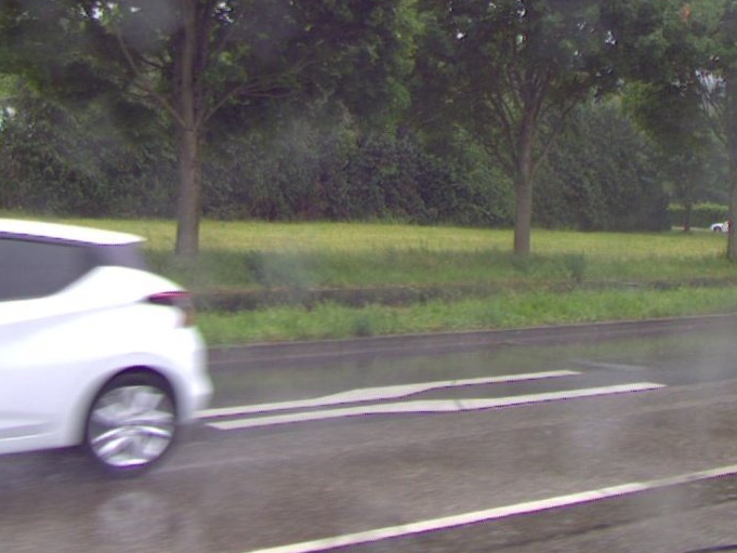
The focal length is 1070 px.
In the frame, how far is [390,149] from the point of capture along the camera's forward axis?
64.9 metres

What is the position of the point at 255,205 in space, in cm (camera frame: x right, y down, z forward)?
(-618, -371, 5722)

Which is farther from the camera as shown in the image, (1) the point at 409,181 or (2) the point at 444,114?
(1) the point at 409,181

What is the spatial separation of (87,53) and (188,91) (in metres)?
5.32

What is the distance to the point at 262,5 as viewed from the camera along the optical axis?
20.4 metres

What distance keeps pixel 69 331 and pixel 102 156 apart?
4620cm

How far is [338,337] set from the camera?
41.8 ft

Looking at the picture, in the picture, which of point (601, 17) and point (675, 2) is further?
point (675, 2)

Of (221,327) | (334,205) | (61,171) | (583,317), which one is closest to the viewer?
(221,327)

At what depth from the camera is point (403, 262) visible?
23361 millimetres

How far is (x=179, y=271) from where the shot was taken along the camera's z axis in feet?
20.7

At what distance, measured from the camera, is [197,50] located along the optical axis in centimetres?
1959

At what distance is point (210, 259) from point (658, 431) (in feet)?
12.7

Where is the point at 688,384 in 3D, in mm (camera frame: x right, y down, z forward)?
(3120, 1004, 10806)

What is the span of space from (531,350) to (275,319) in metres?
9.52

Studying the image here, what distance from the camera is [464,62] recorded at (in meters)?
23.1

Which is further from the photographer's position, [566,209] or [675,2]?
[566,209]

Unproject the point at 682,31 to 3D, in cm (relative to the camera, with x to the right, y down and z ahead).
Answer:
(688, -521, 2377)

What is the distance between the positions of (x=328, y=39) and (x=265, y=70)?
134cm

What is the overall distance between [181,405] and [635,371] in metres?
5.87

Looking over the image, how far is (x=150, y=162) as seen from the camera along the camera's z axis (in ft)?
170

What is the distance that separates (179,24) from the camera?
19219mm

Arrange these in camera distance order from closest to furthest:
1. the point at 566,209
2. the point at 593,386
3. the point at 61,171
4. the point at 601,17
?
the point at 593,386, the point at 601,17, the point at 61,171, the point at 566,209
